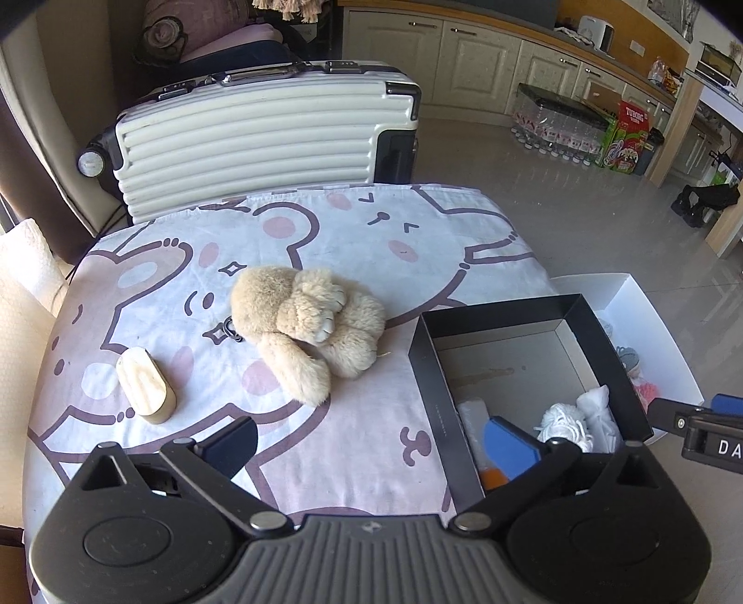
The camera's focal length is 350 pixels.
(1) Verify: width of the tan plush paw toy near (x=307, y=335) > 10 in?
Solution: No
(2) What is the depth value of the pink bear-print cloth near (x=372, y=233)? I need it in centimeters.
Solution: 46.4 cm
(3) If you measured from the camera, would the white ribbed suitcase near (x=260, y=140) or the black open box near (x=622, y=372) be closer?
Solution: The black open box
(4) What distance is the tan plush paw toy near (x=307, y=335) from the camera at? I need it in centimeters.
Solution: 29.5 cm
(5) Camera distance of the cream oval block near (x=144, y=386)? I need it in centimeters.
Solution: 29.2 cm
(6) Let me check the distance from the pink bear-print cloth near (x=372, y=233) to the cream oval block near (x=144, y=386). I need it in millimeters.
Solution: 345 mm
